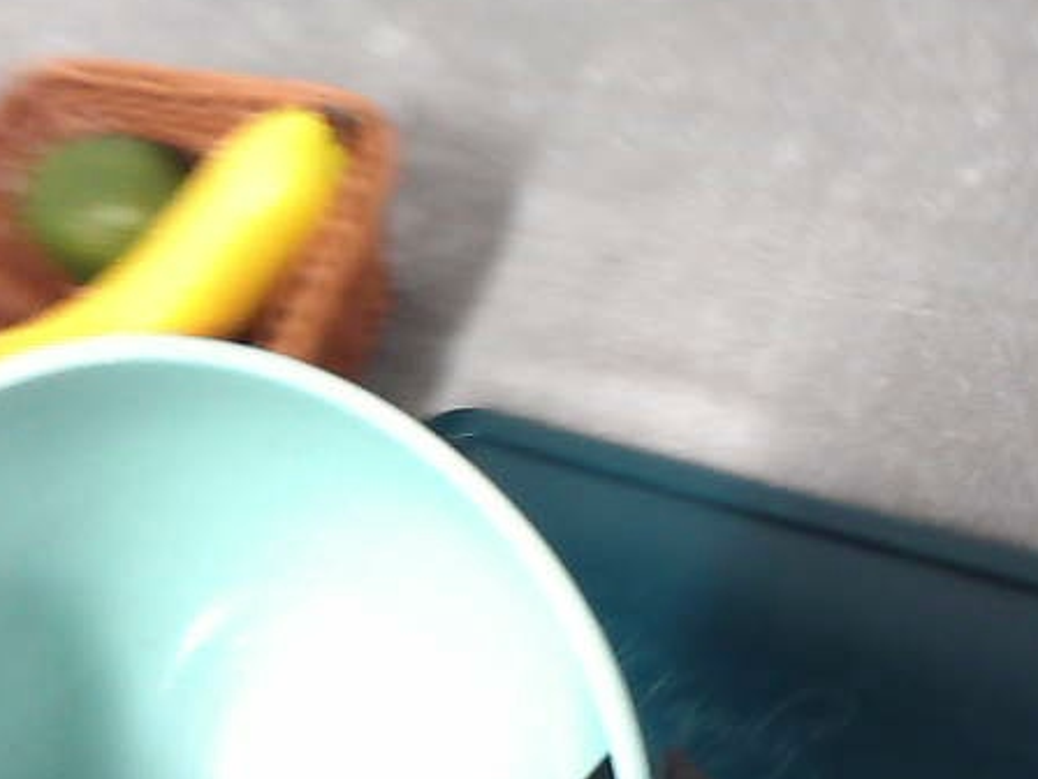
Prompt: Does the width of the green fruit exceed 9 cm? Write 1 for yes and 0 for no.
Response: 0

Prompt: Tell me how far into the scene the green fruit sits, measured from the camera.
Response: Approximately 37.9 cm.

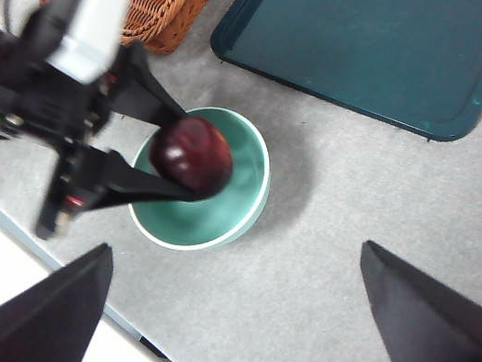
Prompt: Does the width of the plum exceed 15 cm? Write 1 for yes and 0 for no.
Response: 0

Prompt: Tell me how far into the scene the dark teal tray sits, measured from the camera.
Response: Approximately 38.6 cm.

